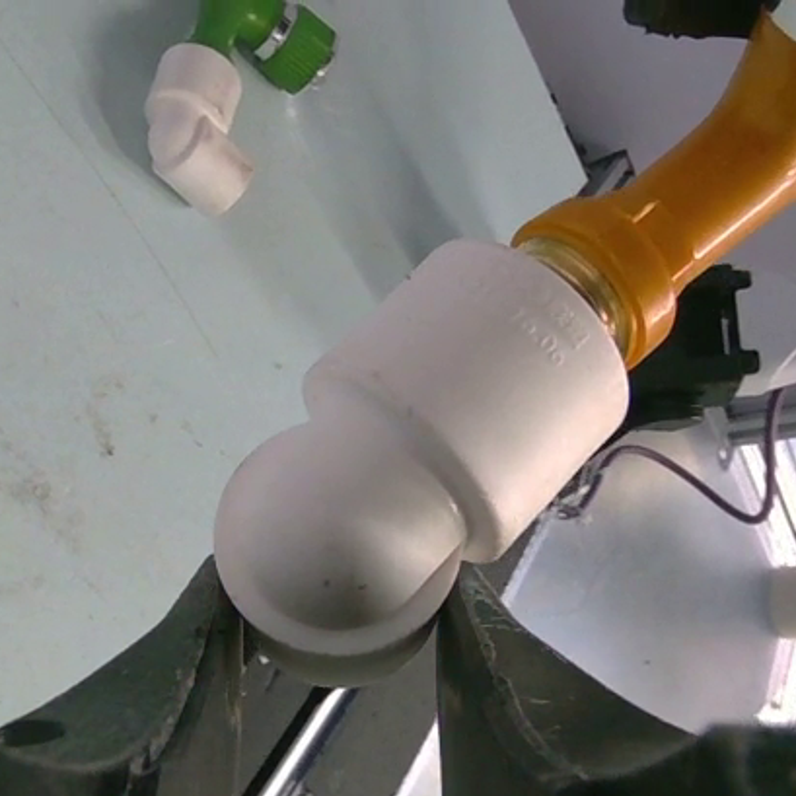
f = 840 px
Input: Could you estimate how far the green faucet at (302,59) is from the camera in cm? No need to be exact.
Output: 42
Input: Quick check: width of the white elbow fitting at (468,390) in cm? No need to be exact.
Output: 3
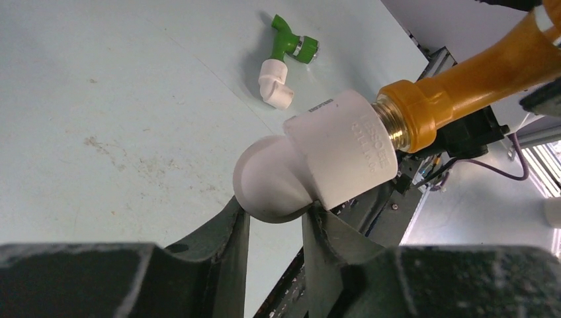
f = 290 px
Input: Could you estimate how far the green faucet at (298,46) is from the camera in cm? No need to be exact.
Output: 43
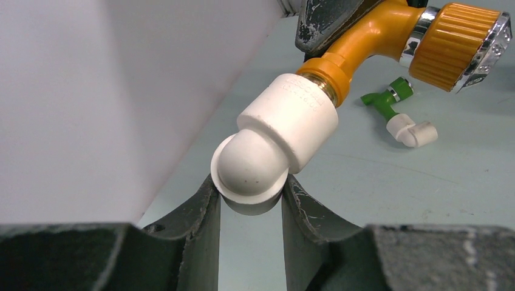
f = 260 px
Input: Could you estimate how far the white elbow fitting at (286,122) is from the camera in cm? No need to be exact.
Output: 10
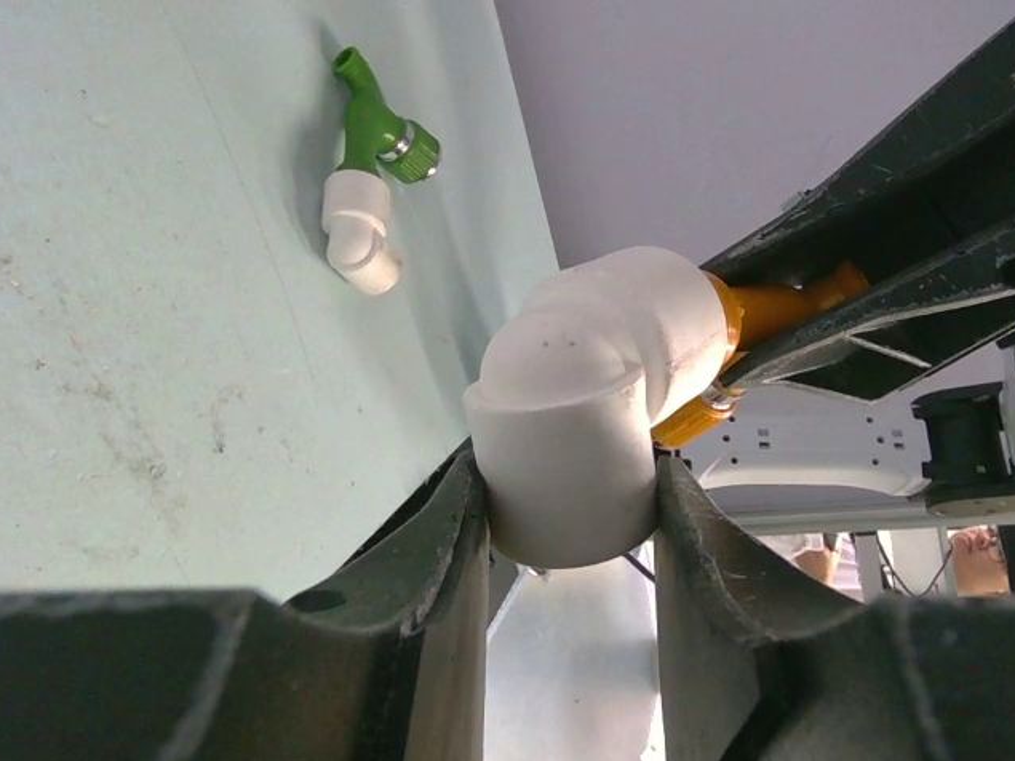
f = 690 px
Input: Could you estimate how far the green faucet at (390,144) is from the camera in cm? No need to be exact.
Output: 44
